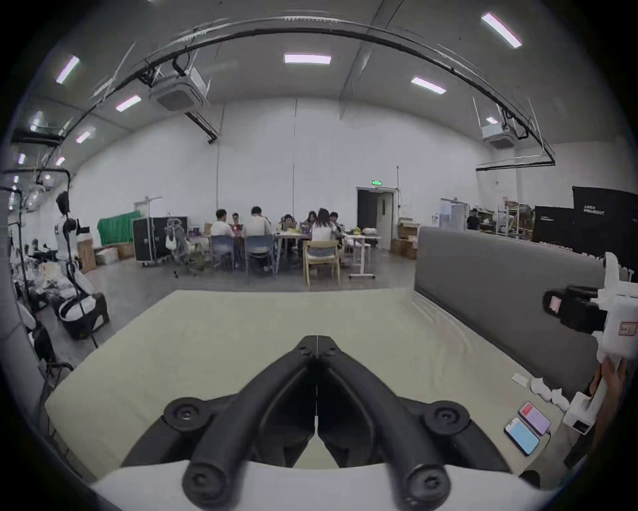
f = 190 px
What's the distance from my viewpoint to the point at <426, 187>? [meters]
6.31 meters
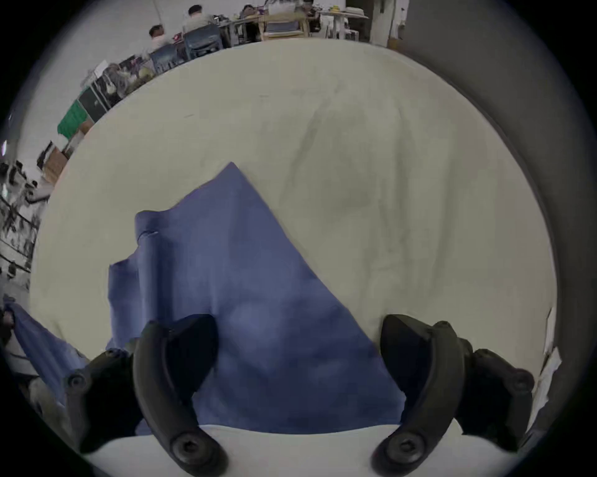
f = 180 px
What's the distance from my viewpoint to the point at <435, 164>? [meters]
0.12 meters
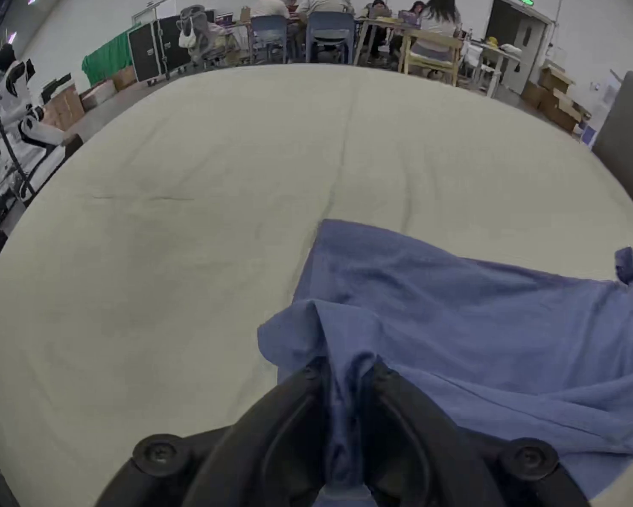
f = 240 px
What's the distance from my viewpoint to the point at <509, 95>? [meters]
3.19 meters
